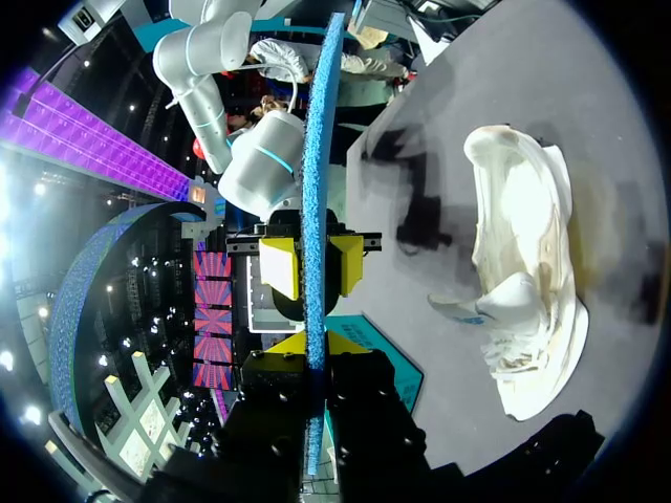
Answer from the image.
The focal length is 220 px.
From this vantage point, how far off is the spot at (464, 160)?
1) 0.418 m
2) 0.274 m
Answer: 2
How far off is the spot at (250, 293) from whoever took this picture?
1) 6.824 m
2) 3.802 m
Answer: 1
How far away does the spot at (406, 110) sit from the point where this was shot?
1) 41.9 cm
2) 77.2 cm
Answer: 1
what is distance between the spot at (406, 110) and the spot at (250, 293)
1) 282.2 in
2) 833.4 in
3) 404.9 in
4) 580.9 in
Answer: 1
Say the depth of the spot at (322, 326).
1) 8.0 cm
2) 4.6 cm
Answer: 1
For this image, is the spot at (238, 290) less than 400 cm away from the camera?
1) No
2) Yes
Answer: 1
